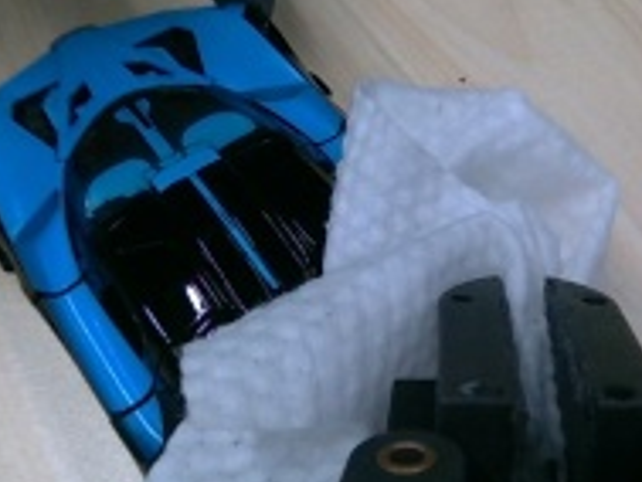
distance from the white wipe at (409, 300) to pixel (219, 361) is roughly 25 mm
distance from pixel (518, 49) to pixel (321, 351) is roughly 116 mm
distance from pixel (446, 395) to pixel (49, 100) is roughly 116 mm
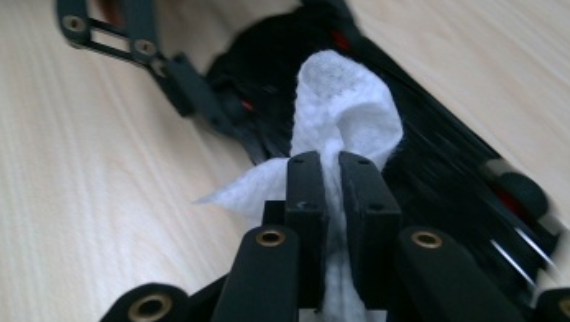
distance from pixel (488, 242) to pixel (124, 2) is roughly 134 mm
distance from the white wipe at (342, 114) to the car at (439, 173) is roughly 32 mm
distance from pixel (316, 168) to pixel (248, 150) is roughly 56 mm
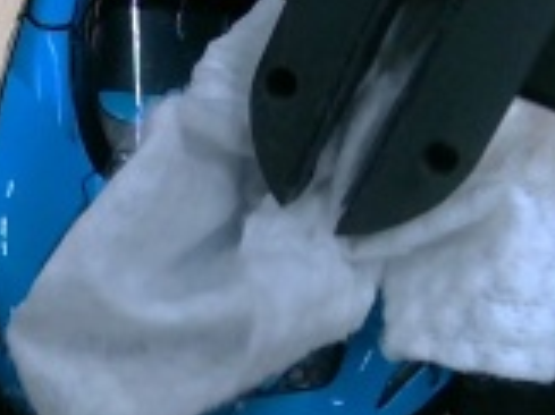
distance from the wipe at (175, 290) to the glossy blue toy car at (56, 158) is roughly 30 mm
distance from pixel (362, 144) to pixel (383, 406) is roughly 29 mm
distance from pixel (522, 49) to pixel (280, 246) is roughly 26 mm
